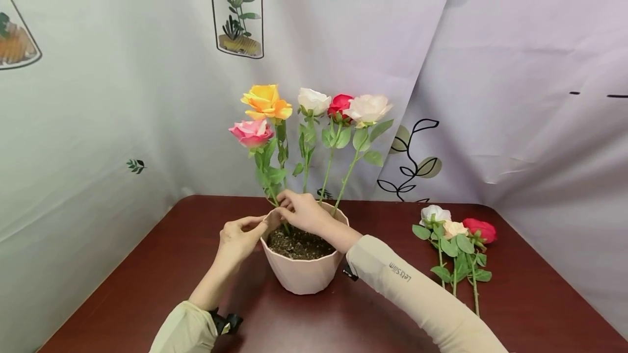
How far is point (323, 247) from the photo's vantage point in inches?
17.68

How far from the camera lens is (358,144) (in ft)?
1.449

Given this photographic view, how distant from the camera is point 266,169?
42.6 cm

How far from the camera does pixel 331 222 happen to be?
0.391m

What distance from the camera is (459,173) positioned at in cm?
64.0

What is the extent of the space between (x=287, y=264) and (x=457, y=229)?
45.4 centimetres

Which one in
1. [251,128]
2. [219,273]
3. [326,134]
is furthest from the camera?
[326,134]

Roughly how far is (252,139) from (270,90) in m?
0.105

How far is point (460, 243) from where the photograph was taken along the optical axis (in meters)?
0.548

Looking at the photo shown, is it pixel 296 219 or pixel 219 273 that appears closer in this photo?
pixel 219 273

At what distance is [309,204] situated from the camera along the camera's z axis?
407mm

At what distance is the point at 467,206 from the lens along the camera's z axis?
0.738 meters

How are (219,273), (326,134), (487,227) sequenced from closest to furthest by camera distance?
(219,273)
(326,134)
(487,227)

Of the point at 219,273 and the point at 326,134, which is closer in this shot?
the point at 219,273

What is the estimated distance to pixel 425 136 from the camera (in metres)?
0.615

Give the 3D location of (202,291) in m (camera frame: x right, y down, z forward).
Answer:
(-0.161, 0.177, 0.313)

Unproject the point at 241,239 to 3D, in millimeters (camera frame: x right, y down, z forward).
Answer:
(-127, 115, 372)

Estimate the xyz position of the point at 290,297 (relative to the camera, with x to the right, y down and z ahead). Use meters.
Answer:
(-0.056, 0.270, 0.457)

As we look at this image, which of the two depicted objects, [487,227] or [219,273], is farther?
[487,227]

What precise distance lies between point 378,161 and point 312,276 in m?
0.274

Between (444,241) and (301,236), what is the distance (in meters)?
0.349

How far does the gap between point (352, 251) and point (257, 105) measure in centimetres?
31.3

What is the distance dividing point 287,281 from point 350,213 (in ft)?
1.148
